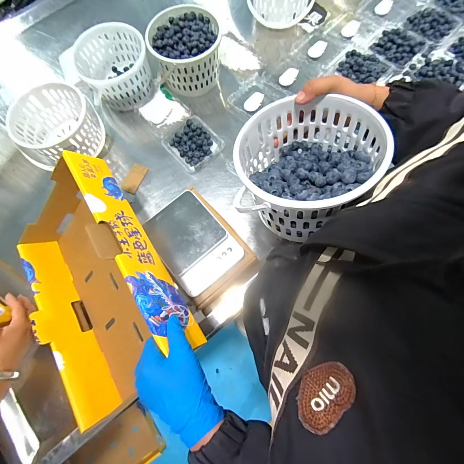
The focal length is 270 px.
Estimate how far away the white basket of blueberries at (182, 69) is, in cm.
69.8
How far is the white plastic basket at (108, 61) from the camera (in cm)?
69.6
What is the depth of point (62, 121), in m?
0.620
